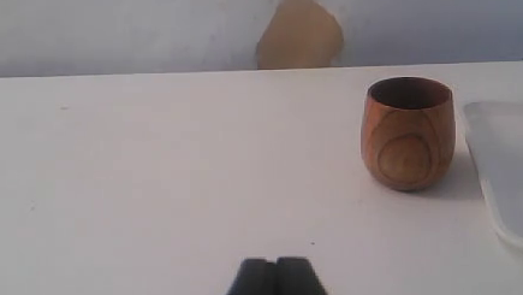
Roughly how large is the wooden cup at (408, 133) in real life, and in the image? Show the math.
Real size ≈ 9.9 cm
Endpoints: (408, 77), (408, 190)
Apparent size = 190 - 77 = 113 px
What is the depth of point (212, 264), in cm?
41.0
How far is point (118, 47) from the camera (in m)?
0.76
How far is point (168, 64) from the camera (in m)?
0.77
